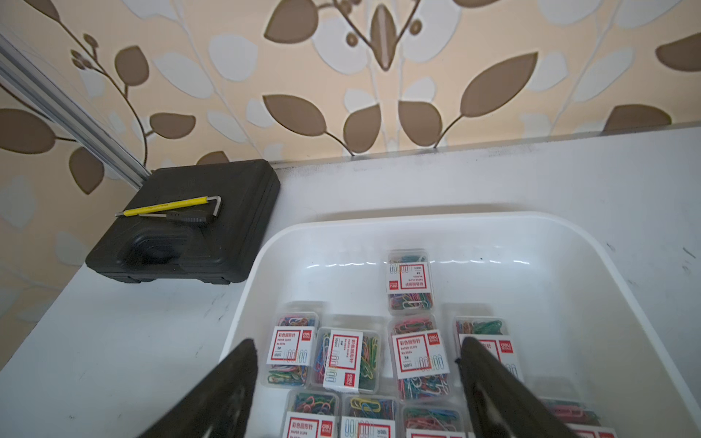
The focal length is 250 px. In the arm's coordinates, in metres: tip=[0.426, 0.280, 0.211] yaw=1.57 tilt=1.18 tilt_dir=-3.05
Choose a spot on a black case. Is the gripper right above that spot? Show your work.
Black case: pixel (147, 248)
Where the gripper would land: (395, 404)
Offset right in the image ≈ -0.363 m
Offset up in the image ≈ 0.183 m
Image right, in the arm's axes = (cos(yaw), sin(yaw)) = (cos(1.57), sin(1.57)) = (0.001, 1.000)
Image up, in the arm's axes = (-sin(yaw), cos(yaw)) = (-1.000, 0.001)
Move = offset right · image right + offset up · image up = -0.363 · (0.001, 1.000) + 0.183 · (-1.000, 0.001) = (-0.183, -0.363) m
New position = tip + move = (0.426, 0.280) + (-0.183, -0.363) = (0.243, -0.083) m
Length of the move = √((-0.183)² + (-0.363)²) = 0.407 m
Lined up (within 0.02 m)? 0.407 ≥ 0.02, so no
